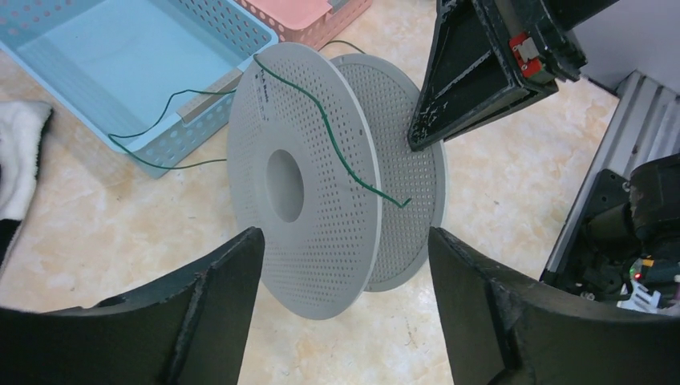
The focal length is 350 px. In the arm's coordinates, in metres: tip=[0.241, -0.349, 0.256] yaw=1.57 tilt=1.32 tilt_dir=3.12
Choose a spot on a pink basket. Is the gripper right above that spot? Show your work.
Pink basket: at (305, 22)
Where the gripper would land: (333, 275)
Gap right in the picture ~ -0.034 m
Gap up in the picture ~ 0.306 m
Picture right, in the arm's axes = (cos(yaw), sin(yaw)) = (cos(1.57), sin(1.57)) = (0.001, 1.000)
Picture up, in the arm's axes = (-sin(yaw), cos(yaw)) = (-1.000, 0.001)
Move = gap right * picture right + gap up * picture up = -0.034 * (0.001, 1.000) + 0.306 * (-1.000, 0.001) = (-0.306, -0.034) m
Goal = tip + move = (0.241, -0.349) + (-0.306, -0.034) = (-0.065, -0.383) m
Length of the move = sqrt((-0.306)**2 + (-0.034)**2) = 0.308 m
Lined up (within 0.02 m)? 0.308 >= 0.02, so no
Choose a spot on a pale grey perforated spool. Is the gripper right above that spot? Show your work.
Pale grey perforated spool: at (386, 91)
Where the gripper would land: (333, 275)
Gap right in the picture ~ 0.033 m
Gap up in the picture ~ 0.125 m
Picture right, in the arm's axes = (cos(yaw), sin(yaw)) = (cos(1.57), sin(1.57)) = (0.001, 1.000)
Picture up, in the arm's axes = (-sin(yaw), cos(yaw)) = (-1.000, 0.001)
Move = gap right * picture right + gap up * picture up = 0.033 * (0.001, 1.000) + 0.125 * (-1.000, 0.001) = (-0.125, 0.033) m
Goal = tip + move = (0.241, -0.349) + (-0.125, 0.033) = (0.116, -0.316) m
Length of the move = sqrt((-0.125)**2 + 0.033**2) = 0.129 m
Lined up (within 0.02 m)? 0.129 >= 0.02, so no
